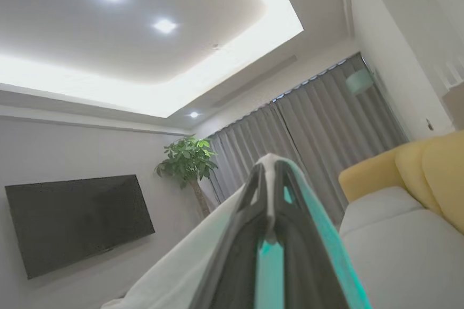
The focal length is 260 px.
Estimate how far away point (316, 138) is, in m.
3.951
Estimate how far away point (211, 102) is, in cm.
411.8
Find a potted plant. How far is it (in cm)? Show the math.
Location: (187, 165)
Edges: (180, 187), (212, 152)
Size in pixels = √((212 - 180)² + (187 - 152)²) = 47 px
Actual size ≈ 67.1 cm
Depth = focal length · actual size / size in pixels = 260 · 67.1 / 47 = 371.2 cm
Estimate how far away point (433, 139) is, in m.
1.581
